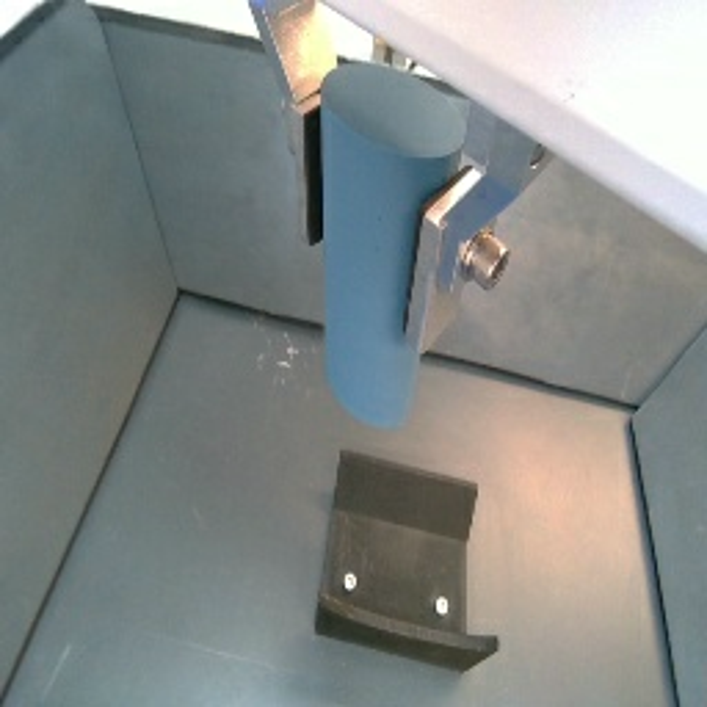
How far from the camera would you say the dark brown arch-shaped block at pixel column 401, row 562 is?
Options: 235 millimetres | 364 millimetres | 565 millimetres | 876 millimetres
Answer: 364 millimetres
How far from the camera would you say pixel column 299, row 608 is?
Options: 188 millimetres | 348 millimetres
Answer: 348 millimetres
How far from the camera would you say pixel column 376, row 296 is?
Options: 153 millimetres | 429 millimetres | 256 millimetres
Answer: 153 millimetres
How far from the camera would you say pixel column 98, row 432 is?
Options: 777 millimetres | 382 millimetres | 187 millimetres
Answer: 382 millimetres
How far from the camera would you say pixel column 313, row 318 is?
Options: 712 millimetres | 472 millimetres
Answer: 472 millimetres
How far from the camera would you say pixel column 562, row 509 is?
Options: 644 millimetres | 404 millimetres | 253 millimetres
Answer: 404 millimetres
